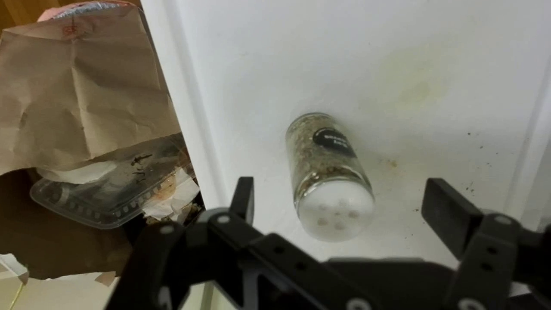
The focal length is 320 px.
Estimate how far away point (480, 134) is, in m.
0.25
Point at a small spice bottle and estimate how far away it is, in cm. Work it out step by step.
Location: (333, 199)
Opposite edges: (291, 184), (362, 169)
Size in pixels = √((362 − 291)² + (184 − 169)²) = 73 px
True size ≈ 3.9 cm
Distance from the camera = focal length × true size ÷ size in pixels = 320 × 3.9 ÷ 73 = 17.1 cm
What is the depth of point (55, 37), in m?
0.50
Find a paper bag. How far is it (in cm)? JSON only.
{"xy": [87, 104], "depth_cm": 38.7}
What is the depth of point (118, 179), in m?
0.52
